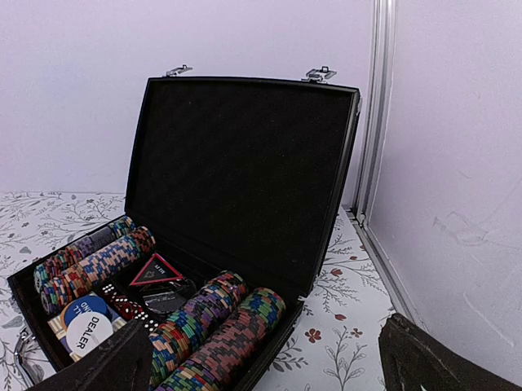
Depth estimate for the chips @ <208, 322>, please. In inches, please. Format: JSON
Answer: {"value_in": 8.7}
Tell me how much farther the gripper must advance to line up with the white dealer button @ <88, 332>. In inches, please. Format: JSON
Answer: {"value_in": 2.3}
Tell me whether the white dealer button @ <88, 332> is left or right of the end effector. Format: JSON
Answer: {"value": "left"}
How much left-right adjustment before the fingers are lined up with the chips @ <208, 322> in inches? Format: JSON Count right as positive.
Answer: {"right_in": -1.9}
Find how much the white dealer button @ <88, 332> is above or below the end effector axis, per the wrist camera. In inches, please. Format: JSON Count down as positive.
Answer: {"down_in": 4.1}
